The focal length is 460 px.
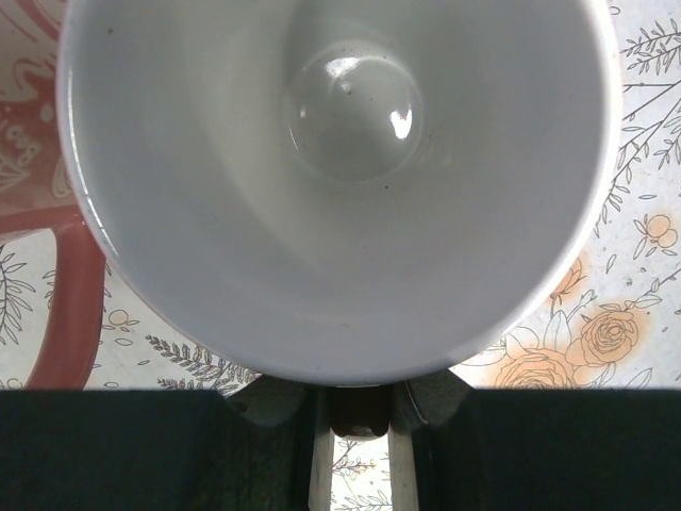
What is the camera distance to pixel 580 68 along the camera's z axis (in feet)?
0.225

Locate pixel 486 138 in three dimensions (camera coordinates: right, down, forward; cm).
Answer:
(3.1, -2.5, 9.6)

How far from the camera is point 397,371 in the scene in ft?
0.261

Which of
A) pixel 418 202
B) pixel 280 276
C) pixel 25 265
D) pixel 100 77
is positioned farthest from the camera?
pixel 25 265

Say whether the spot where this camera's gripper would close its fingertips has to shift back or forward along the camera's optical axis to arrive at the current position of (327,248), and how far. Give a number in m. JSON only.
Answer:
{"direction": "back", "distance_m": 0.041}

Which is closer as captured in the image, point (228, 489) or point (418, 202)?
point (228, 489)

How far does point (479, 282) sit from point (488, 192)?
21 mm

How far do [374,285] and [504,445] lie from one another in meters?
0.065

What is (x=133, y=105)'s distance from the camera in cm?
8.1

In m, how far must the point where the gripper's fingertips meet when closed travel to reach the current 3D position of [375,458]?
0.099

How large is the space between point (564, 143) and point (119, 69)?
7.4 cm

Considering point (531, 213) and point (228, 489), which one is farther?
point (531, 213)

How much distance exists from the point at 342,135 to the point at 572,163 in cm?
10.2

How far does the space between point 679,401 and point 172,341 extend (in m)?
0.193

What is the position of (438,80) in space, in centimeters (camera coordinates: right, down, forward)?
(2.6, -4.7, 12.1)

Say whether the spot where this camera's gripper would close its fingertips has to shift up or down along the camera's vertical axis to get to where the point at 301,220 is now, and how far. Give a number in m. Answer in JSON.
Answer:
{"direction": "up", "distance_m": 0.029}

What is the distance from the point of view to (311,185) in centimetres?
14.8

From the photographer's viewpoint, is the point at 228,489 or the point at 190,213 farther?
the point at 190,213

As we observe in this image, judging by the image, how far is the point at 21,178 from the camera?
90 millimetres

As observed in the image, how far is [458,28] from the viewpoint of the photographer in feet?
0.319

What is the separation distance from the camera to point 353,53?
0.154m

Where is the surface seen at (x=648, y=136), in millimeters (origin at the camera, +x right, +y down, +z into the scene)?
(122, -47, 172)

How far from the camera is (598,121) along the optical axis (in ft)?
0.222

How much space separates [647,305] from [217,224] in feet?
0.620

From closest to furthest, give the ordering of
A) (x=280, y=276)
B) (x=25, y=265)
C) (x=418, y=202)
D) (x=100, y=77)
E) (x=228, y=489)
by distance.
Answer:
(x=228, y=489) → (x=100, y=77) → (x=280, y=276) → (x=418, y=202) → (x=25, y=265)

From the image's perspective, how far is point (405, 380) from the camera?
0.276 feet

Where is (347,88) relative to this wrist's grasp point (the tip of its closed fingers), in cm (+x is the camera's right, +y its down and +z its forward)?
(-0.6, -7.8, 0.9)
